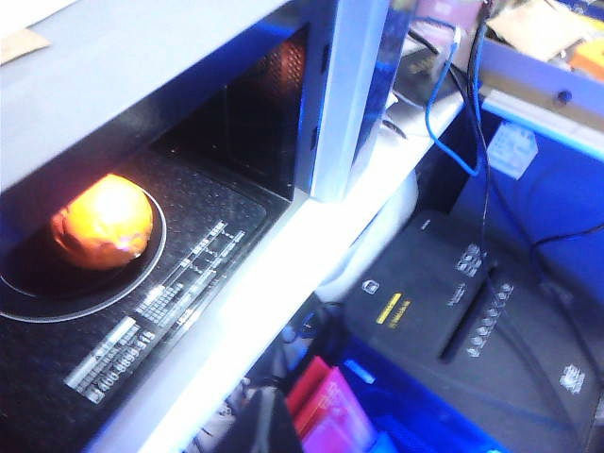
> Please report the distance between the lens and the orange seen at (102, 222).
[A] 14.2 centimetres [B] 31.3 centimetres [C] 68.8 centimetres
B
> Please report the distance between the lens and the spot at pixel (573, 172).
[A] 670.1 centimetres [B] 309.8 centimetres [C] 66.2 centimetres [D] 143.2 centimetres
C
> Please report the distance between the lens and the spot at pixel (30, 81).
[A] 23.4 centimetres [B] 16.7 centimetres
B
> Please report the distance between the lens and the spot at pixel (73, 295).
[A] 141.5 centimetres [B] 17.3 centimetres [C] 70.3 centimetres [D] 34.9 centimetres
D
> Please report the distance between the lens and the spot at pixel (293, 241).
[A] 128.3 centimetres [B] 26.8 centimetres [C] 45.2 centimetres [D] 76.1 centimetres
C
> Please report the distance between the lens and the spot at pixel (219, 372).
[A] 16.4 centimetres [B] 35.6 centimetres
B
